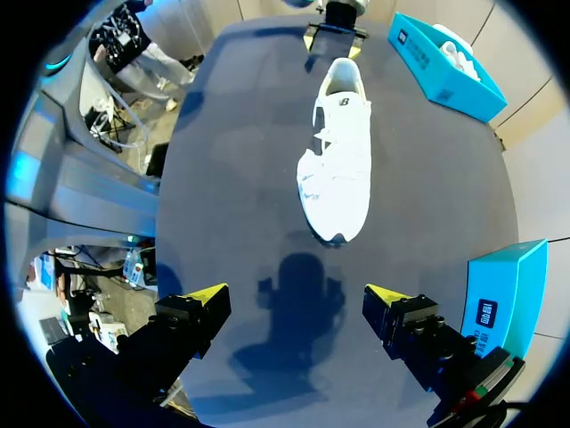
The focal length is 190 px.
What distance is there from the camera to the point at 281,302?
0.28 meters

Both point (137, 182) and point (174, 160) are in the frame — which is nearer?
point (174, 160)

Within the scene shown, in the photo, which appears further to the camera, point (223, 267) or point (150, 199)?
point (150, 199)

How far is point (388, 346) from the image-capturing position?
0.07 m

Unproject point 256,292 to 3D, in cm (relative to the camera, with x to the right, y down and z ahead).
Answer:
(-6.5, 11.6, 27.9)

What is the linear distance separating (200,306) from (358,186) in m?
0.22

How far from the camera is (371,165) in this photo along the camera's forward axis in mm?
304

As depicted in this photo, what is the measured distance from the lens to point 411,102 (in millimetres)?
327

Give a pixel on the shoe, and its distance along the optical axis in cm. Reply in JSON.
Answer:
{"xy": [338, 169], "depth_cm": 22.6}

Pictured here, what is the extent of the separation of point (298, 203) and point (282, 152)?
0.10m

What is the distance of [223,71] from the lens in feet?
1.19

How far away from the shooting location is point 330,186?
231 millimetres

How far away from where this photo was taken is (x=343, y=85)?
25.5 cm

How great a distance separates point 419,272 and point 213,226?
370 millimetres

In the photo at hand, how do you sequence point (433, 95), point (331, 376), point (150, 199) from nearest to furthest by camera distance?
point (331, 376) < point (433, 95) < point (150, 199)

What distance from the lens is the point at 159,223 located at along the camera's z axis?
0.30 metres

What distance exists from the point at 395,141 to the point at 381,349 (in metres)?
0.40

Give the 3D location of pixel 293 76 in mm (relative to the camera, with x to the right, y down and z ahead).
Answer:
(-9, -335, 346)
